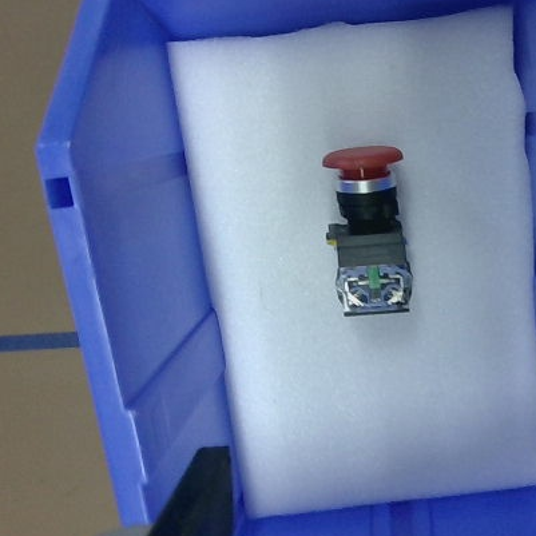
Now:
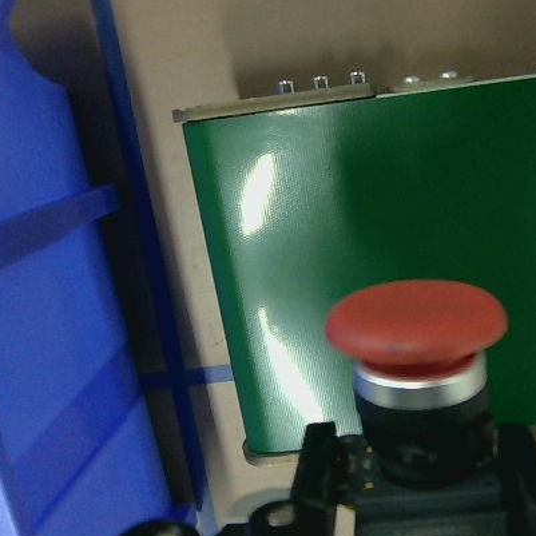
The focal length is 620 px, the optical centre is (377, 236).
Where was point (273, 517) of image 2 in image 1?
on the gripper
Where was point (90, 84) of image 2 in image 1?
hidden
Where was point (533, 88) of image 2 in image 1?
out of view
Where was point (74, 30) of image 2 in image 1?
out of view
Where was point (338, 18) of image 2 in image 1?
out of view
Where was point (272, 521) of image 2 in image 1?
on the gripper
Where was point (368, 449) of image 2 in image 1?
on the gripper
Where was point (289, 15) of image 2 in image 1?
out of view
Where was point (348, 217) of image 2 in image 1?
out of view
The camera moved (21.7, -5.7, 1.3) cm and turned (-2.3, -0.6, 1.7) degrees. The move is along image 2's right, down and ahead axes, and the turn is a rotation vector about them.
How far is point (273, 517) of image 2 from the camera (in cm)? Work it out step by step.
Same point in image 1: it moves with the camera, so can't triangulate
Estimated depth ≈ 10.8 cm
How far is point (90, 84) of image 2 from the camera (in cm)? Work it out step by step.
Same point in image 1: hidden, so can't triangulate
Estimated depth ≈ 30.8 cm
